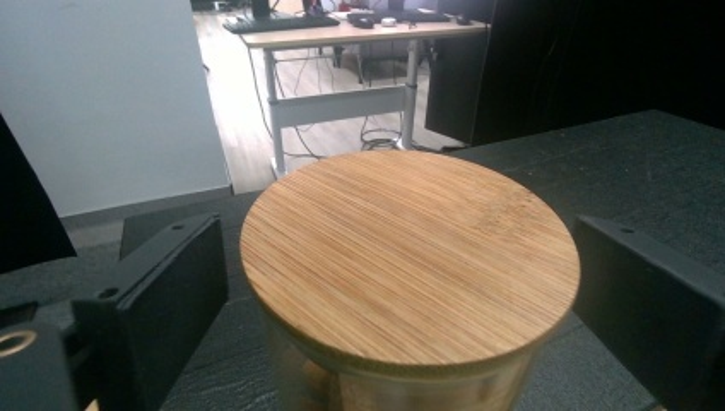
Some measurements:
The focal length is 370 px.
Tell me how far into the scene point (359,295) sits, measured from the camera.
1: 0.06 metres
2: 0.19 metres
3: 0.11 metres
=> 1
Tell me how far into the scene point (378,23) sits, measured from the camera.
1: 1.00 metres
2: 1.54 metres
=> 2
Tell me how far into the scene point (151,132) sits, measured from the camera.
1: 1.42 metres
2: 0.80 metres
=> 1
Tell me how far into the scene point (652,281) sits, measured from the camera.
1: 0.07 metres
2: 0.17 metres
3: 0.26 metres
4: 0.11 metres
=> 1
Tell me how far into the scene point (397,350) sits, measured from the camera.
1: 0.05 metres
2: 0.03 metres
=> 1
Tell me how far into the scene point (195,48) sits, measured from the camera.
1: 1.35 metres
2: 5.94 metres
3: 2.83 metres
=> 1
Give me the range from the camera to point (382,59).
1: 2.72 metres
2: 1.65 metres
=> 1
